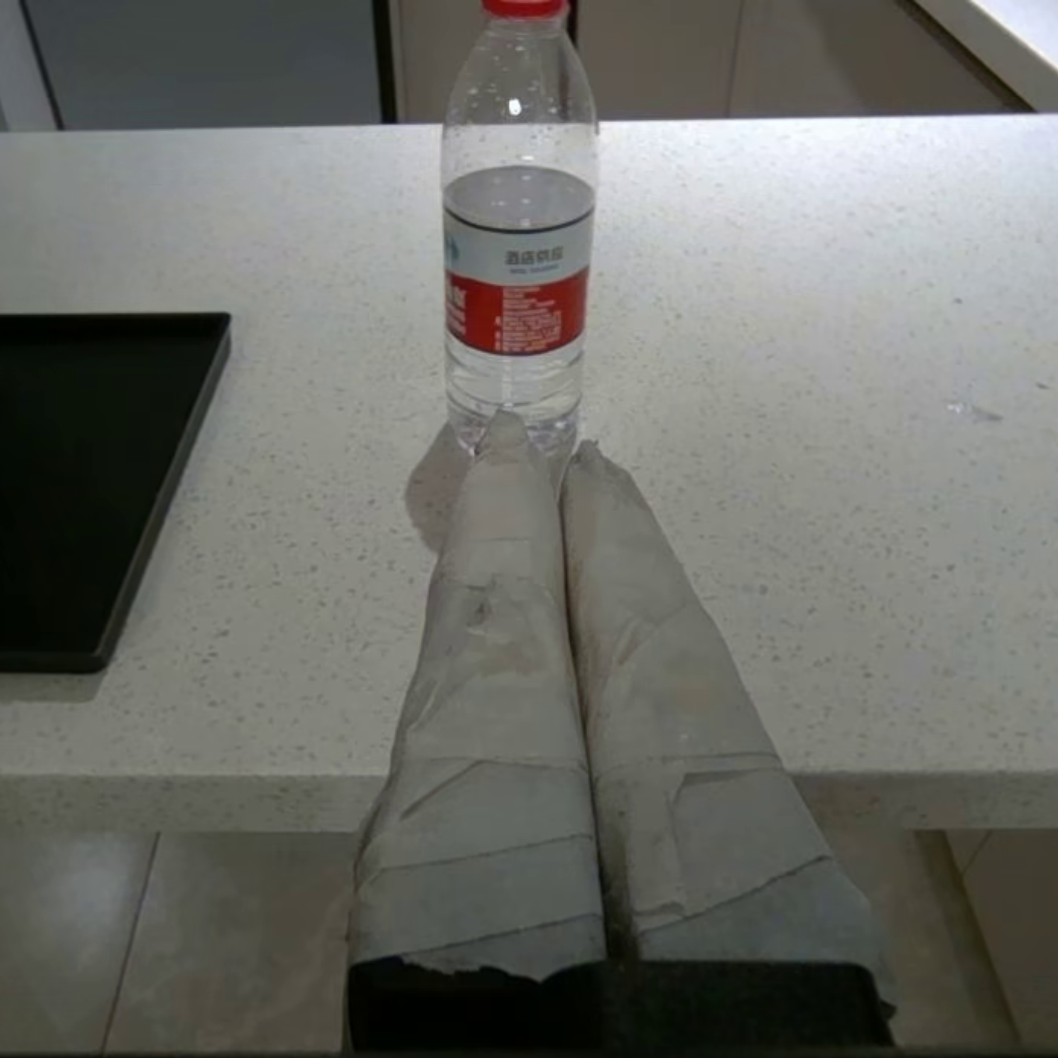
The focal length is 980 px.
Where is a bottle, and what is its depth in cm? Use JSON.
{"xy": [517, 139], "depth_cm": 37.0}
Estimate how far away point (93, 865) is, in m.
1.194
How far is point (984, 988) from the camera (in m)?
1.058
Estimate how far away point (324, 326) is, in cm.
55.9
